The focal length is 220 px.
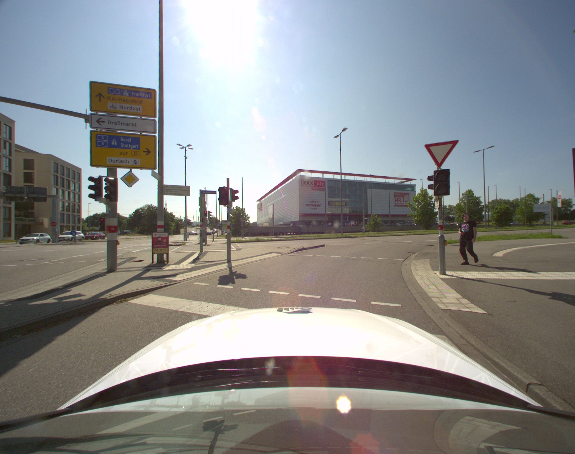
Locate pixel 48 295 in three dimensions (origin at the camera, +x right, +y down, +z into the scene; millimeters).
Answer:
(-5226, 1474, 4631)

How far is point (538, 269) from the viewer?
6.10m

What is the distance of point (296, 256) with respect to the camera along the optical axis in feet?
33.4

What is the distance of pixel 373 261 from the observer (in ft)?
28.8

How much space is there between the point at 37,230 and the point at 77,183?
1996 centimetres

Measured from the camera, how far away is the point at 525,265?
21.8 ft

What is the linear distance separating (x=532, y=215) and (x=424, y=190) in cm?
4085

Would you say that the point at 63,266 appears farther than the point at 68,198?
No

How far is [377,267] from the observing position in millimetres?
7630

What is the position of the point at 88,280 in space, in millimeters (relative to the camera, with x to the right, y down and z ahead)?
(-5696, 1533, 6038)

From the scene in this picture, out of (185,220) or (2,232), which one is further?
(2,232)

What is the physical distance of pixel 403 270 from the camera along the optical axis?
7138mm

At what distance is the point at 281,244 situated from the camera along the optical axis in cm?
1615

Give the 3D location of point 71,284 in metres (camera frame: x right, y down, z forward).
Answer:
(-5.71, 1.52, 5.59)

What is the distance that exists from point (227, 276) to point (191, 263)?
299cm

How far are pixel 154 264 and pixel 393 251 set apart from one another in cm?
1129

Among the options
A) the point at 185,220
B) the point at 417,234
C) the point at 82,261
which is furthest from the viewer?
the point at 185,220

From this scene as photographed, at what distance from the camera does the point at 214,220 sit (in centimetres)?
2927

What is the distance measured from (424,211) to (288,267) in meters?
54.3

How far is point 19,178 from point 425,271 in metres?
92.5

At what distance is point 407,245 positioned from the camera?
548 inches

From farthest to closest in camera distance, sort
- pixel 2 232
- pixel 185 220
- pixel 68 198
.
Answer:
pixel 68 198
pixel 2 232
pixel 185 220

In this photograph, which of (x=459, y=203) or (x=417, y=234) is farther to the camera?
(x=459, y=203)
